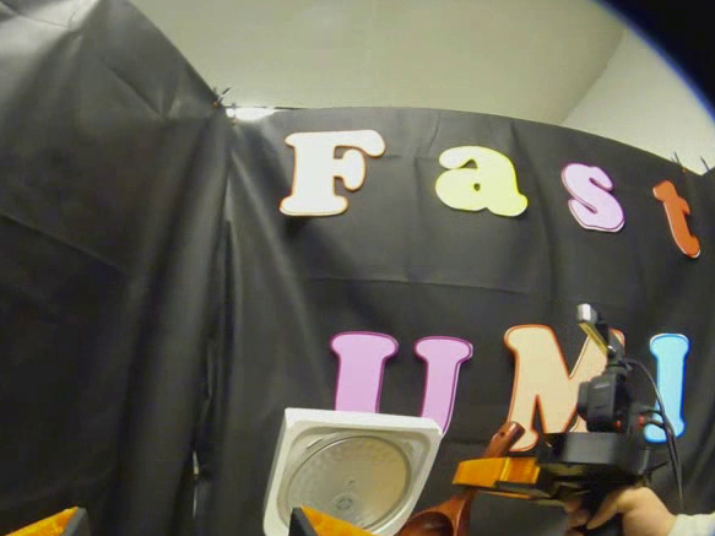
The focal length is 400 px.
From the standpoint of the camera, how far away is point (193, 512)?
2.256 feet

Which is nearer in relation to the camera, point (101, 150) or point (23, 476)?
point (23, 476)

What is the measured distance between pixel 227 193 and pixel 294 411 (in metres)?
0.752

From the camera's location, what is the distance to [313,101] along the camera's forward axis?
1.284 metres

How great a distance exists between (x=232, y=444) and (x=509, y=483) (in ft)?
2.287

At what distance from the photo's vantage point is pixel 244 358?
82.0 cm

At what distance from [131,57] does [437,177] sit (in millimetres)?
775

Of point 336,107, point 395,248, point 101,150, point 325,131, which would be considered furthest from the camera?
point 336,107

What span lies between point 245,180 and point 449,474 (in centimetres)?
98.0

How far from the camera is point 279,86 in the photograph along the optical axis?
4.187ft

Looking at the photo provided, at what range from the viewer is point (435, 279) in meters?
0.918

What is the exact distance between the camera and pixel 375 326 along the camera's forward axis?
2.960ft

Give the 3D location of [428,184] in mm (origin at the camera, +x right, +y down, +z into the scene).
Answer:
(202, -248, 1019)

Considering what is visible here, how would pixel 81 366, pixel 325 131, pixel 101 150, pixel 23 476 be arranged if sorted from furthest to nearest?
1. pixel 325 131
2. pixel 101 150
3. pixel 81 366
4. pixel 23 476

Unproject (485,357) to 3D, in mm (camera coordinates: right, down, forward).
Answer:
(298, 202, 833)

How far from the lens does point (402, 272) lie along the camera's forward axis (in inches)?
36.77

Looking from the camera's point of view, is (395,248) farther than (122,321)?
Yes

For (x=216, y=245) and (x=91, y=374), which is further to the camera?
(x=216, y=245)

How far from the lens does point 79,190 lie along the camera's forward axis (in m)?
0.426

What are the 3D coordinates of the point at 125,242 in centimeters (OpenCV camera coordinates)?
(-36.4, -5.9, 55.0)

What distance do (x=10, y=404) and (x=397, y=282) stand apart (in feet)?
2.662

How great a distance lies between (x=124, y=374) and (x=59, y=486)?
0.243 m

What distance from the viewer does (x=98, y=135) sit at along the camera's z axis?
1.554 ft
